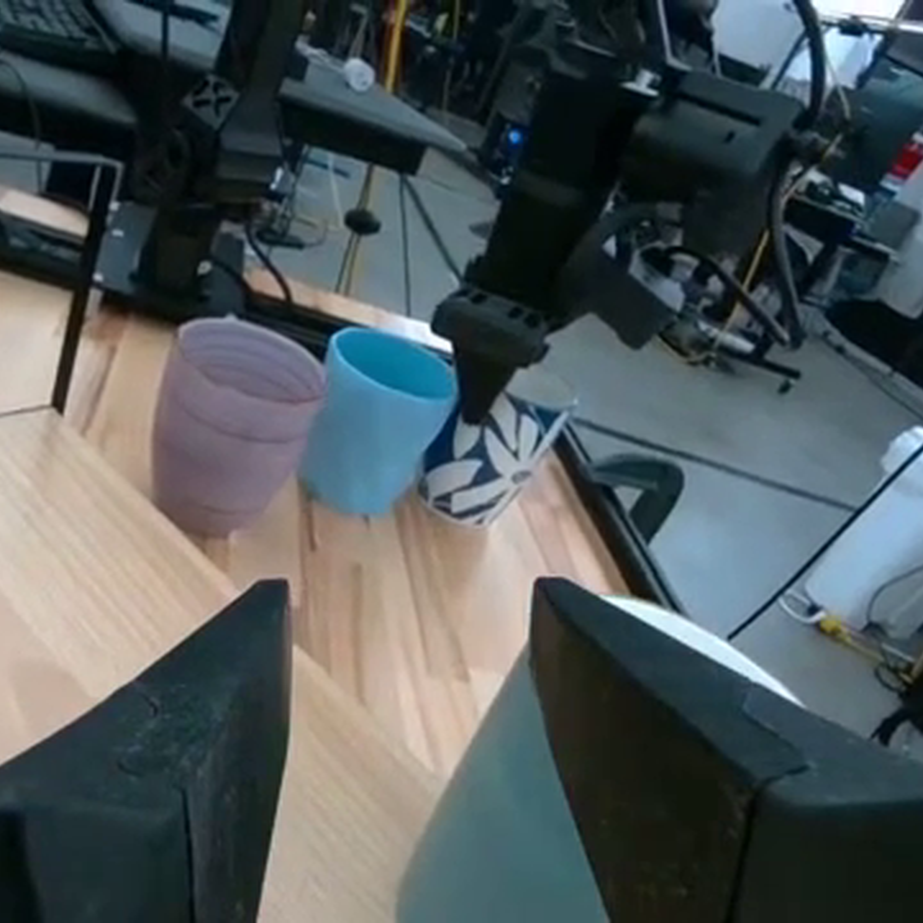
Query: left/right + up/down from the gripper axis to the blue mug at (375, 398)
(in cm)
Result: Right 0.9 centimeters, then down 8.2 centimeters.
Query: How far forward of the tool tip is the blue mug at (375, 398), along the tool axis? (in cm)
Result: Approximately 39.0 centimeters.
